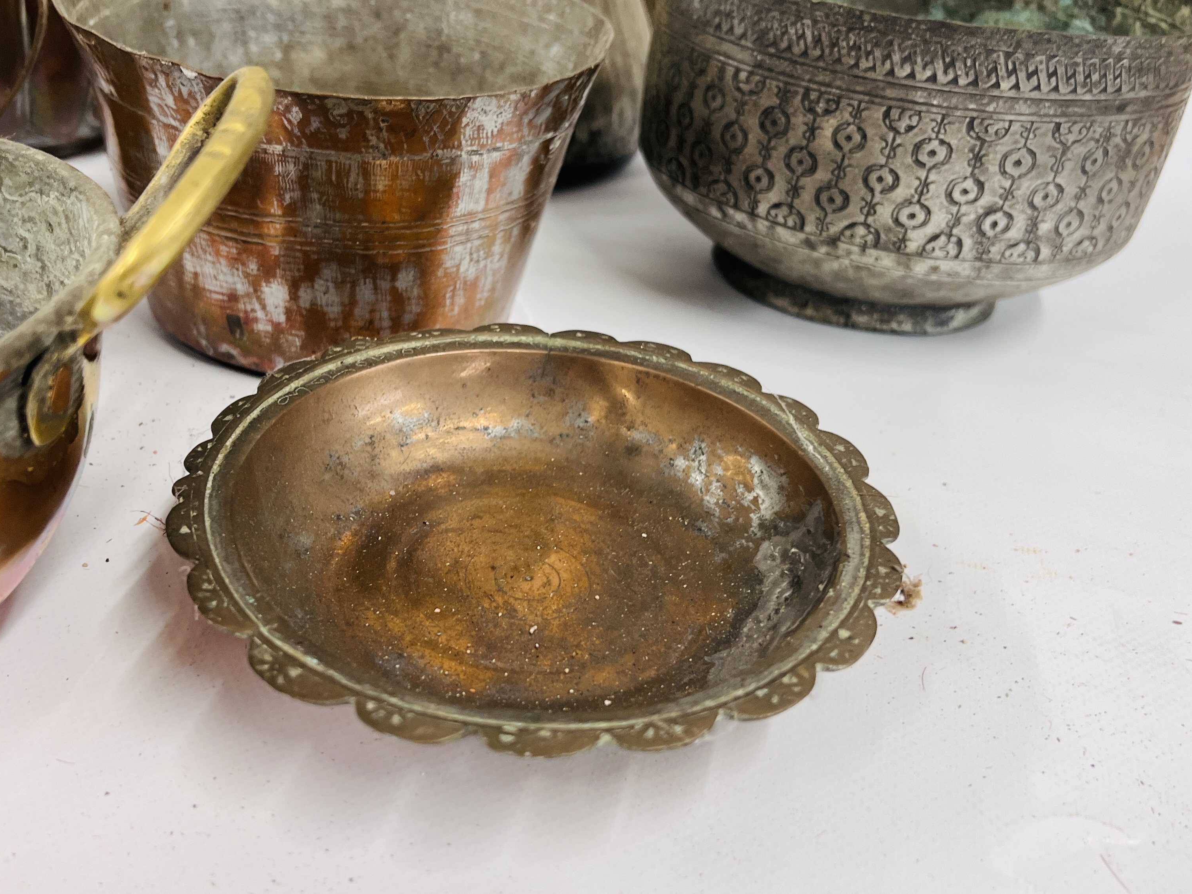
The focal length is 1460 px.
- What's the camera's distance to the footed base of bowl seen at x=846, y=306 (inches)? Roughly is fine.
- 18 in
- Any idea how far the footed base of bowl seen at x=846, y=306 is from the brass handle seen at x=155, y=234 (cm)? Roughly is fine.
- 27 cm
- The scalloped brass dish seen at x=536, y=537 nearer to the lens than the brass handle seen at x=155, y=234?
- no
